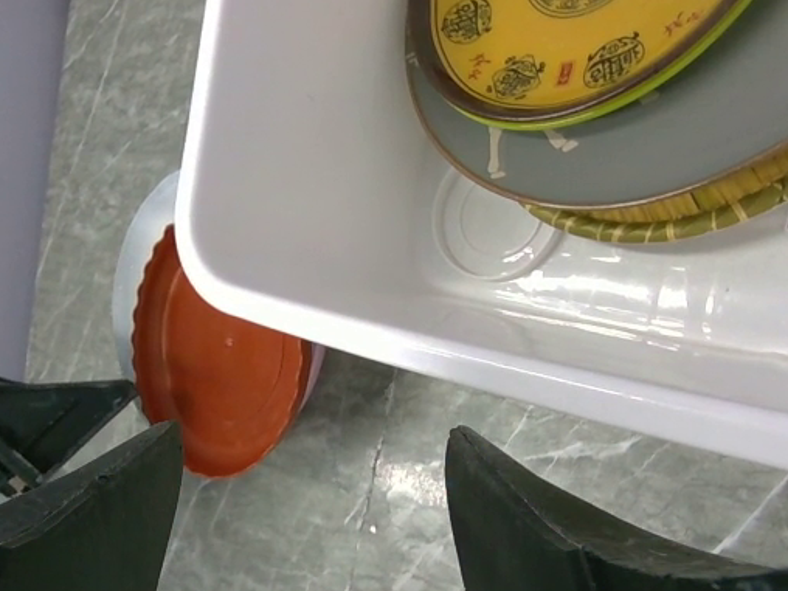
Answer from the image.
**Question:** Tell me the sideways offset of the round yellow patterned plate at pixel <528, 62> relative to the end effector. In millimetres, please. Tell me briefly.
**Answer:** Roughly 87 millimeters to the right for the round yellow patterned plate at pixel <528, 62>.

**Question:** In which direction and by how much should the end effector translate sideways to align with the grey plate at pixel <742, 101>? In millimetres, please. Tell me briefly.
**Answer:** 142 millimeters to the right or so.

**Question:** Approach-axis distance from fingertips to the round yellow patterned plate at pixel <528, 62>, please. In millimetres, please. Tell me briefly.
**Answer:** Roughly 180 millimeters.

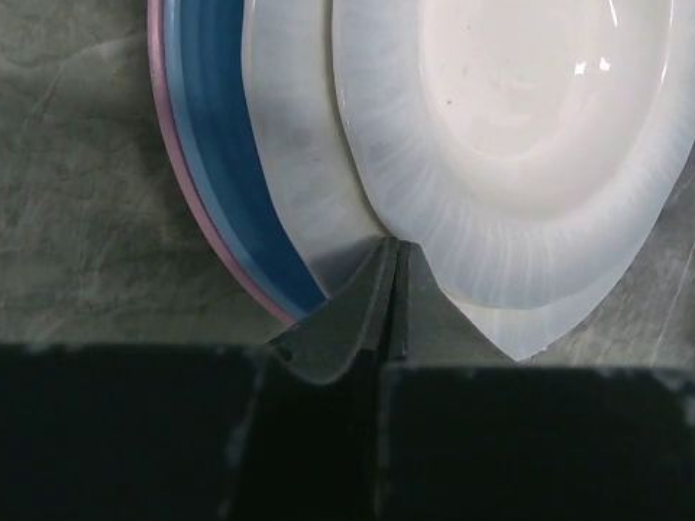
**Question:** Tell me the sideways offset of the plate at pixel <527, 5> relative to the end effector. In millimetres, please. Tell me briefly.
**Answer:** Roughly 42 millimeters to the right for the plate at pixel <527, 5>.

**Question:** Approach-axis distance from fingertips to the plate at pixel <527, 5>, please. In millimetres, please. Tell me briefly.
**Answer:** Roughly 97 millimeters.

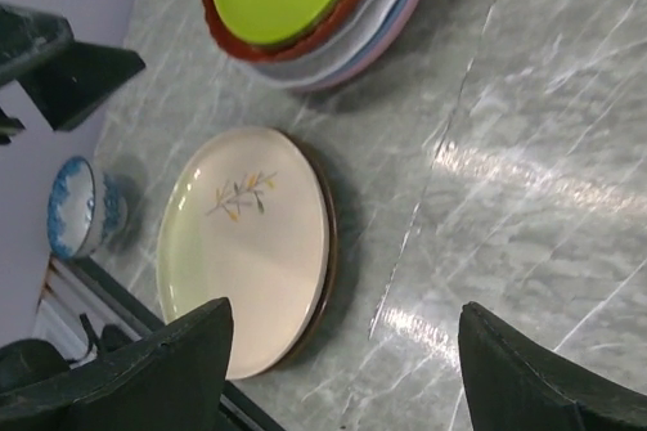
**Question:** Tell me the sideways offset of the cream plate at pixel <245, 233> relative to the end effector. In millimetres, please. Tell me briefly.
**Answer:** Roughly 92 millimeters to the left for the cream plate at pixel <245, 233>.

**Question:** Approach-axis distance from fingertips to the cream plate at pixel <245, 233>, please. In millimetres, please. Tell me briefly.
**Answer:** Roughly 200 millimeters.

